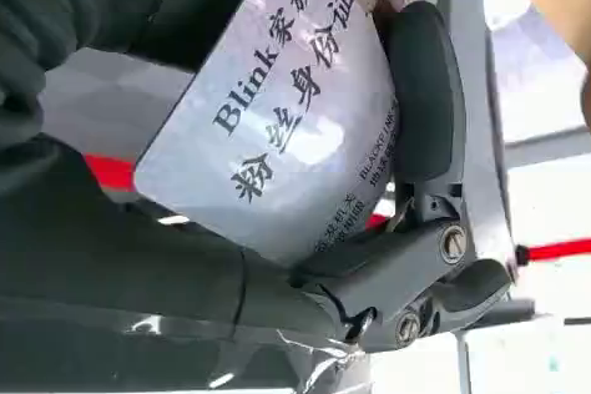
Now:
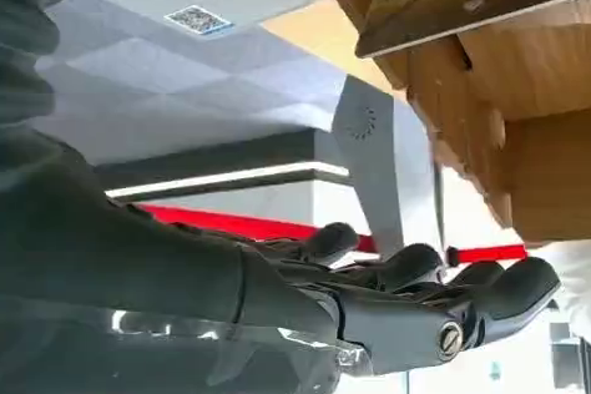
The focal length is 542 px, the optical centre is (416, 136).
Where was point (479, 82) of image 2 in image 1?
out of view
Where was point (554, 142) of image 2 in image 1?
out of view
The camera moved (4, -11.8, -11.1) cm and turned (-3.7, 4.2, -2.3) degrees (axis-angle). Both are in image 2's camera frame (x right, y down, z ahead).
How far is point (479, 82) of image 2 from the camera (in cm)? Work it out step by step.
Same point in image 1: out of view, so can't triangulate
Estimated depth ≈ 25.3 cm
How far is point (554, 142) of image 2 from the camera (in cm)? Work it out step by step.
Same point in image 1: out of view, so can't triangulate
Estimated depth ≈ 25.9 cm
